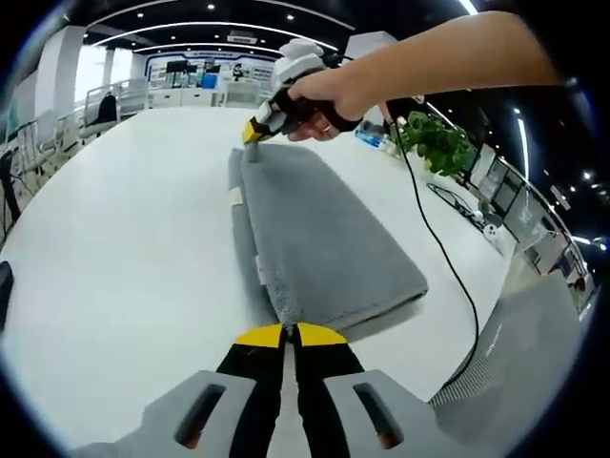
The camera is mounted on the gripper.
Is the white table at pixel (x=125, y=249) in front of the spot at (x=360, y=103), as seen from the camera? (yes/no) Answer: yes
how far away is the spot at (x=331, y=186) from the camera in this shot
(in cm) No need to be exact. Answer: Looks like 30 centimetres.
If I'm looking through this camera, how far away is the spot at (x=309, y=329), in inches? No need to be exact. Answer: Around 4 inches.
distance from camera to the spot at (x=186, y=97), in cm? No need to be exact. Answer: Close to 179 centimetres.
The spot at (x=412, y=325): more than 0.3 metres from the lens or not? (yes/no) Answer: no
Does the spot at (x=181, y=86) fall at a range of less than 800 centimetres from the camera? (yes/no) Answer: yes
